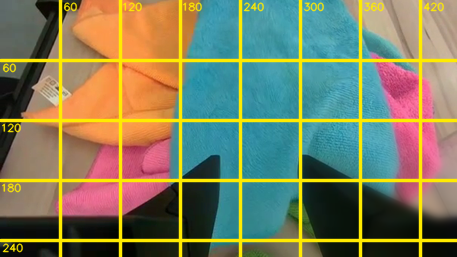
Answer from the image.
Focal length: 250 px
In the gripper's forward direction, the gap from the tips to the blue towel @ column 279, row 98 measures 11 cm.
